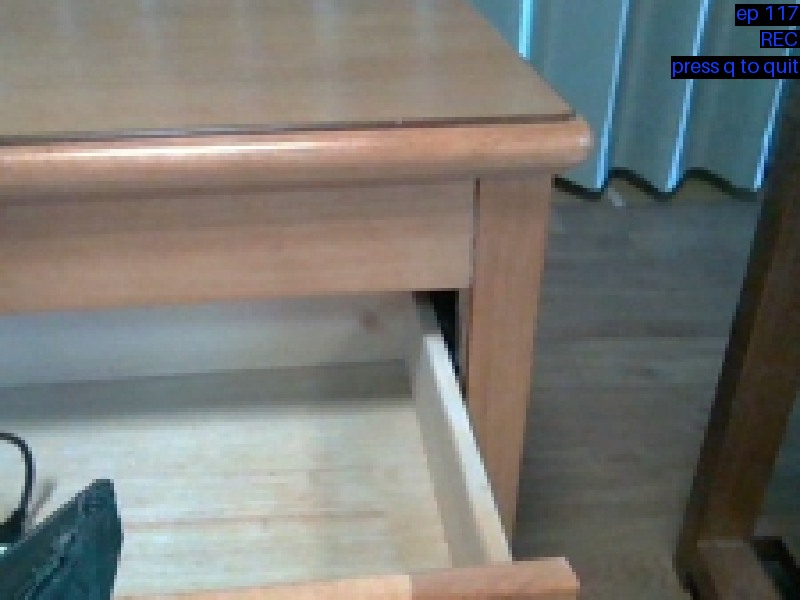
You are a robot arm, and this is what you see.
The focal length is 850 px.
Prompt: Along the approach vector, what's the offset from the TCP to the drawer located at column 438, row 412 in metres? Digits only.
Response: 0.270

